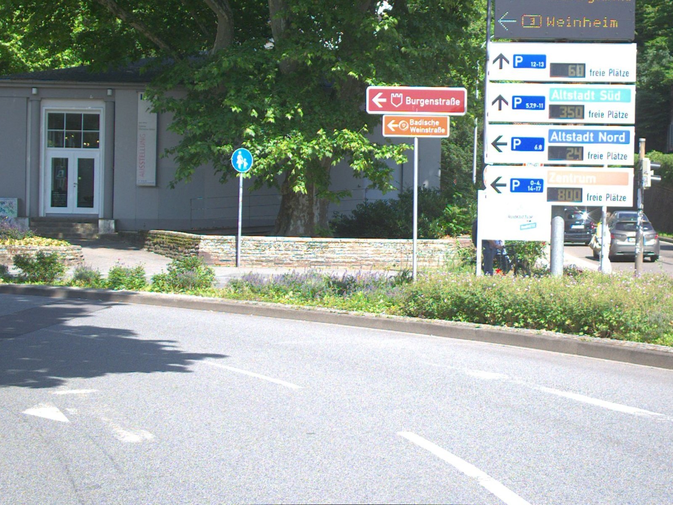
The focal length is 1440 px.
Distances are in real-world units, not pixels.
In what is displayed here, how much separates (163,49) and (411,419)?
38783 mm

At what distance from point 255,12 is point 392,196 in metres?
7.63

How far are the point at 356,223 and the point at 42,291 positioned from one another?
19335mm

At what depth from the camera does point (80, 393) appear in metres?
12.9

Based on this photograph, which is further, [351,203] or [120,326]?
[351,203]

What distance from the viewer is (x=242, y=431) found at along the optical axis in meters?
10.6

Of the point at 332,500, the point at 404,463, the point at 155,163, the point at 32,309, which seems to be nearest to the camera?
the point at 332,500

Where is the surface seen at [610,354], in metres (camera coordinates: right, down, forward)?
(3.08, 1.14, 16.16)

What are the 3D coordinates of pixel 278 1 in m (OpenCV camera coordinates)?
(-1.73, -7.44, 42.96)

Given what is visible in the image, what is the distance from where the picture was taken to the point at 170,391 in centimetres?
1303

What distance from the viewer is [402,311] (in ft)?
69.3

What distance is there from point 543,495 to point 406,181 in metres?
40.6

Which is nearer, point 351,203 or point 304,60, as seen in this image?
point 304,60

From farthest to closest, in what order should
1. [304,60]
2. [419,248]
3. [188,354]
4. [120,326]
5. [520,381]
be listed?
[304,60] > [419,248] > [120,326] > [188,354] > [520,381]

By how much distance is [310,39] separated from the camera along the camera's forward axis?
42.4 meters

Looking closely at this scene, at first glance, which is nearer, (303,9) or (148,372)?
(148,372)

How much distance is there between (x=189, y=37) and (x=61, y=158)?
608cm

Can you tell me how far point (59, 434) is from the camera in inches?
413

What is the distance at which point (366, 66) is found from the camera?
128 ft

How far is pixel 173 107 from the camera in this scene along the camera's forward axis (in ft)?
138

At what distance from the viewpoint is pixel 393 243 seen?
36982 mm

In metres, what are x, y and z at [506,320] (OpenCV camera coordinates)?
(2.23, 0.88, 18.92)

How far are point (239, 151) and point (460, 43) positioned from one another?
7100 mm
